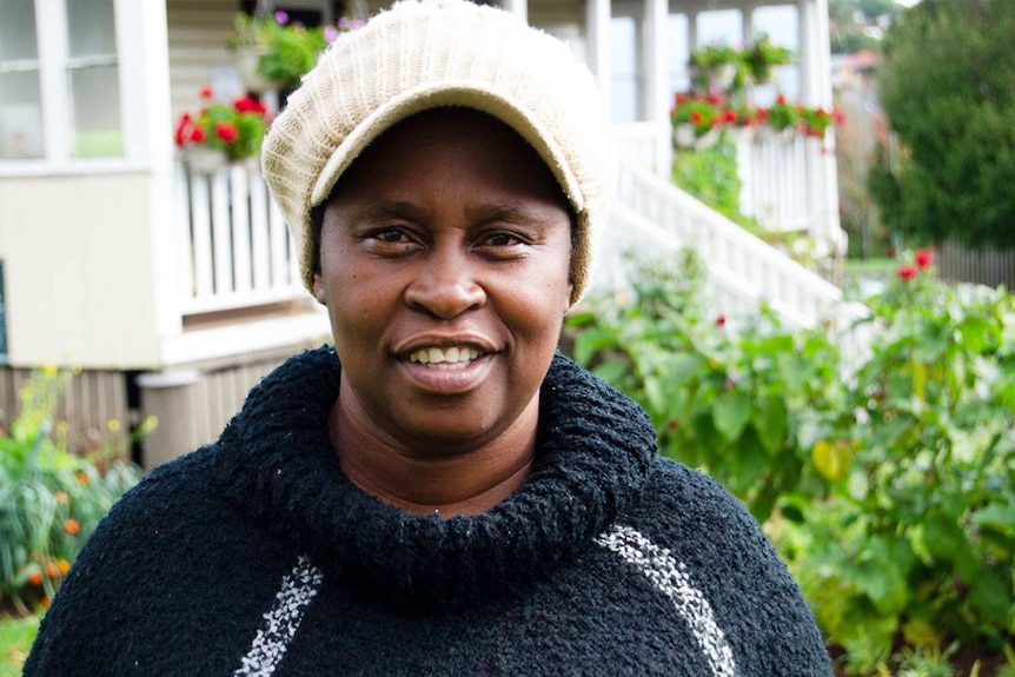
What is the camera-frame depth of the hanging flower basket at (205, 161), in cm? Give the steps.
Edge pixels: (185, 160), (227, 160)
True size parallel to the image plane: about 22.1 cm
Apparent size = 227 - 185 = 42 px
Focal length: about 1320 px
Distance from the camera = focal length * true size / apparent size = 1320 * 22.1 / 42 = 694.6 cm
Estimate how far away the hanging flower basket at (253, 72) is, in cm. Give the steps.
Edge pixels: (241, 46), (263, 94)
True size parallel to the image plane: about 32.3 cm
Apparent size = sqrt((263 - 241)^2 + (94 - 46)^2) = 53 px
Distance from the camera = focal length * true size / apparent size = 1320 * 32.3 / 53 = 804.5 cm
